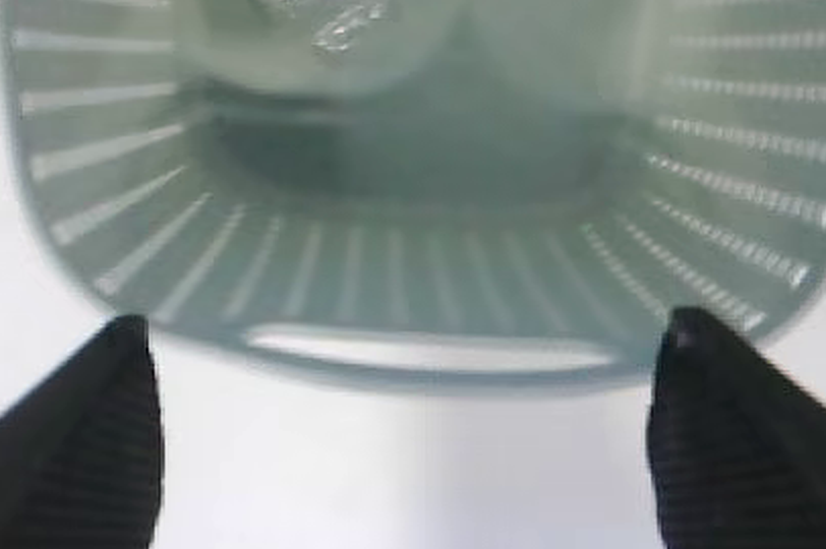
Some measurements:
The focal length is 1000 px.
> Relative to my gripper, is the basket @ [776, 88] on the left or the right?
Should be right.
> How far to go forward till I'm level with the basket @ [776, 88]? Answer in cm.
Roughly 10.1 cm.
